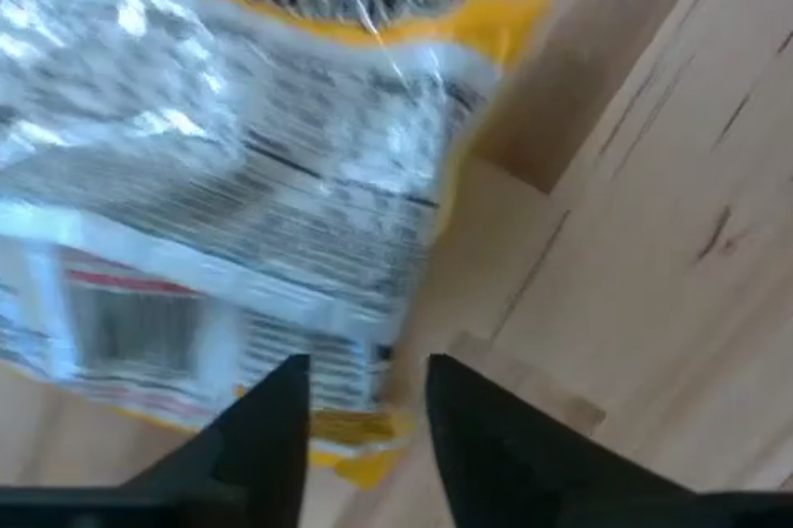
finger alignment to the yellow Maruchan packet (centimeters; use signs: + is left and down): 3.1, -4.9
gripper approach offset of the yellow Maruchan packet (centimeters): 0.6
